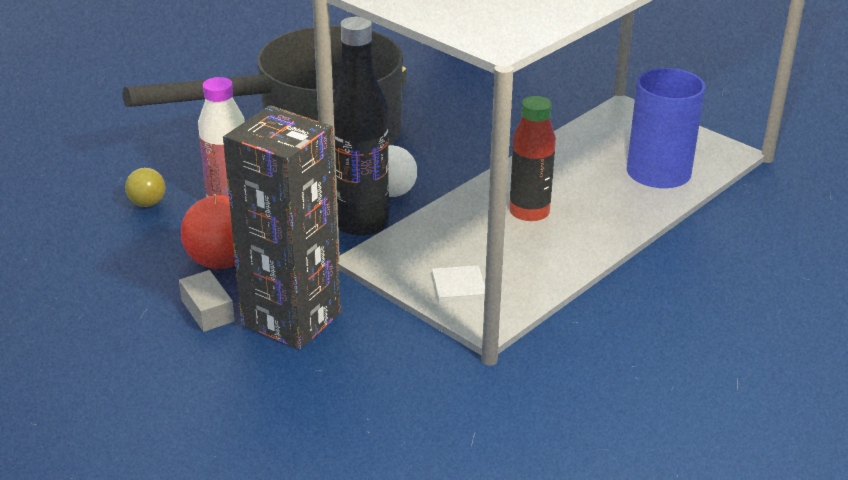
the tile at pixel column 458, row 283 camera depth: 121 cm
depth reading for the bottle at pixel column 360, row 135: 123 cm
point column 561, row 306 depth estimate: 120 cm
the ball at pixel column 145, row 187 depth from viewpoint: 132 cm
